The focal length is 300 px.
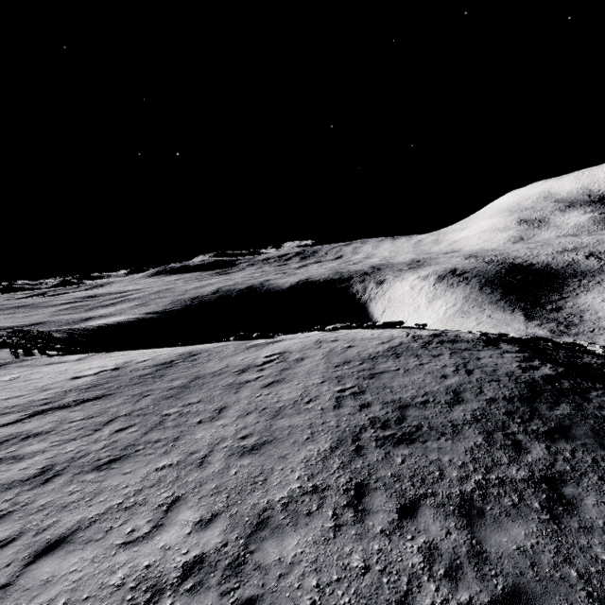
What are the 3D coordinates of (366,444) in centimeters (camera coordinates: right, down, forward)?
(172, 382, 813)

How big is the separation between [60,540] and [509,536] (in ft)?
28.4

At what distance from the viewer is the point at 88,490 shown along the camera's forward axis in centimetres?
747

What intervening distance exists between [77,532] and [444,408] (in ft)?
32.6

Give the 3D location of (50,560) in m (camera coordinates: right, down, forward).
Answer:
(-4.74, 4.85, 5.70)

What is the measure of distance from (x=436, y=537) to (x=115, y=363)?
18.8 m

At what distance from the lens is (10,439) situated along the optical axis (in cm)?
1050

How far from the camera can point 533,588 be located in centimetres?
461

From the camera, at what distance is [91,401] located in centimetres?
1294

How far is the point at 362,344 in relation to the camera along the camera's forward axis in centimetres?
1667

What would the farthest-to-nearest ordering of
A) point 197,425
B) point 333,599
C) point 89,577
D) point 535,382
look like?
1. point 535,382
2. point 197,425
3. point 89,577
4. point 333,599

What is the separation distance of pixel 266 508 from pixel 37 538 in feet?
15.5

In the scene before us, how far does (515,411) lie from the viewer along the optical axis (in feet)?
30.7

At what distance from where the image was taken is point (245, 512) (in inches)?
247

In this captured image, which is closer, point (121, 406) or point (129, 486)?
point (129, 486)

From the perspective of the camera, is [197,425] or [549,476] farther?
[197,425]

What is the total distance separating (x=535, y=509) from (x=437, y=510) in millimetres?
1903

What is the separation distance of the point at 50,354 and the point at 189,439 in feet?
91.0

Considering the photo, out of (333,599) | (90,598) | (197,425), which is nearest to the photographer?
(333,599)

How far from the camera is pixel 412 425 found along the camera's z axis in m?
8.88

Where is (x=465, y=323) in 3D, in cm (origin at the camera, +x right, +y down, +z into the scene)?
(3180, 415, 5900)

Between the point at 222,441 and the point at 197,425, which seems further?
the point at 197,425

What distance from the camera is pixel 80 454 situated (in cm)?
906
